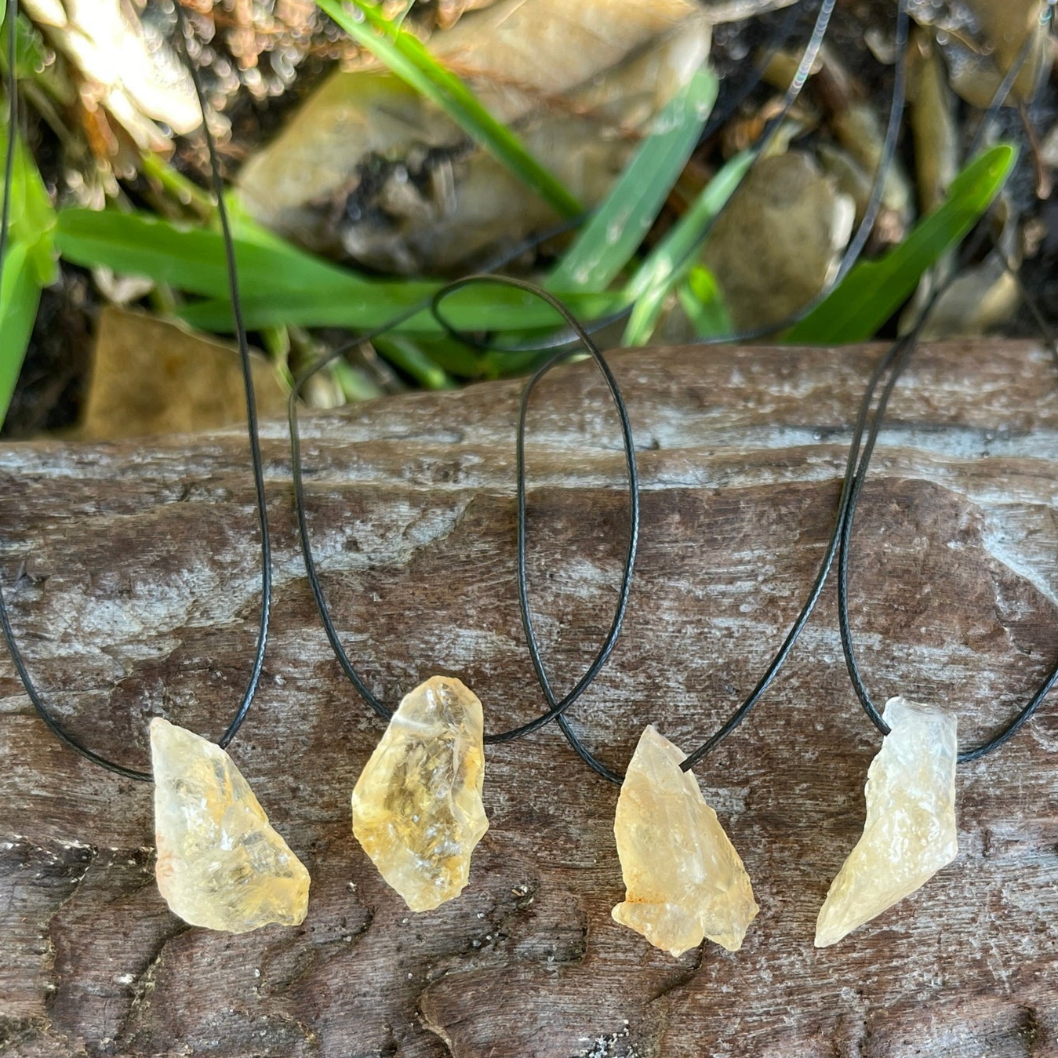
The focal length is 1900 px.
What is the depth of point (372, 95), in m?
0.34
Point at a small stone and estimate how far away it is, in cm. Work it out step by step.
Pixel: (897, 821)
Edge pixels: (827, 947), (943, 711)
Apparent span = √((943 − 827)² + (947 − 711)²) = 263 px
Actual span ≈ 3.6 cm
Depth = focal length × actual span ÷ apparent span = 1900 × 3.6 ÷ 263 = 26.0 cm
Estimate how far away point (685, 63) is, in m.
0.35
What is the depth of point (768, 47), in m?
0.36
